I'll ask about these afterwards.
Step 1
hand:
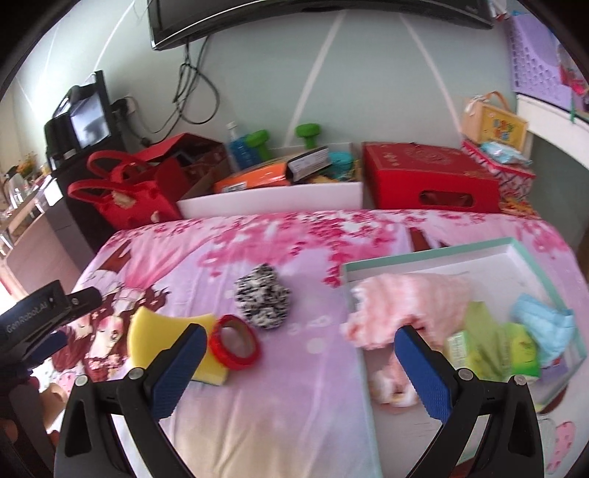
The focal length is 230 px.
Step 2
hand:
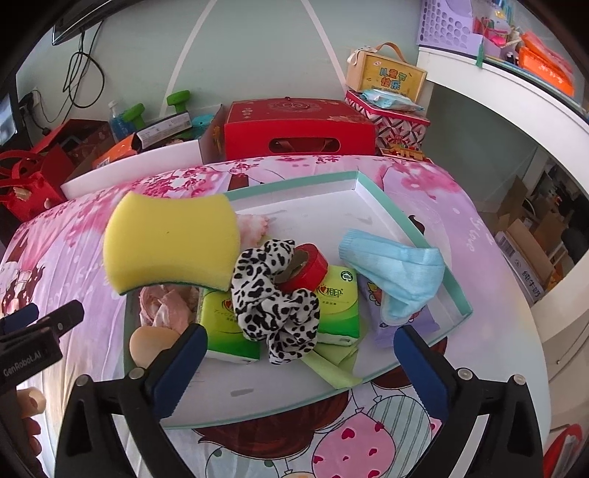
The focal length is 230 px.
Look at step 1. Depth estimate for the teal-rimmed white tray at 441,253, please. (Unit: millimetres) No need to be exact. 250
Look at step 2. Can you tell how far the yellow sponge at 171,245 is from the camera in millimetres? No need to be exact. 127
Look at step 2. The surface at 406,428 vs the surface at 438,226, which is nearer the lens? surface at 406,428
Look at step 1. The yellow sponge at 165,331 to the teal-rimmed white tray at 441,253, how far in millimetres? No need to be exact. 326
